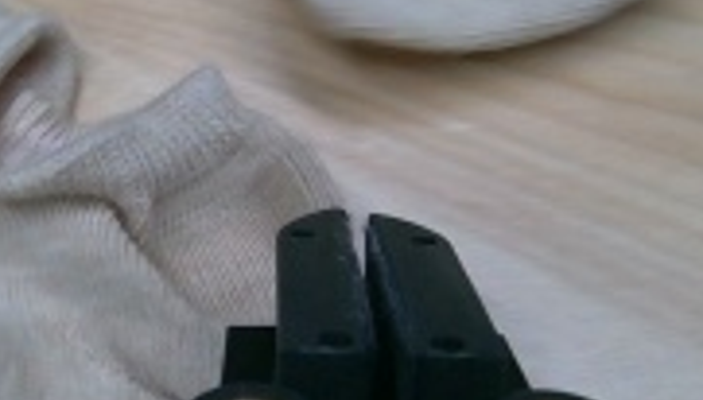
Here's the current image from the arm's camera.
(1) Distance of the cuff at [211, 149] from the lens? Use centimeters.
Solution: Estimated at 10.6 centimeters.
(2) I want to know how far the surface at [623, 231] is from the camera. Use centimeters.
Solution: I'd estimate 12.3 centimeters.
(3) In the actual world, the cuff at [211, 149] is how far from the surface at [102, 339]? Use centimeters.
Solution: Straight line: 2.8 centimeters.
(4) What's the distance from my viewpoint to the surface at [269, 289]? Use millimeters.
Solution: About 99 millimeters from the camera.
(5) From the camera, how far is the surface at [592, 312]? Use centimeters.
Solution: Approximately 11.6 centimeters.
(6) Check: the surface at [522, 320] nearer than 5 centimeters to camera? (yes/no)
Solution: No
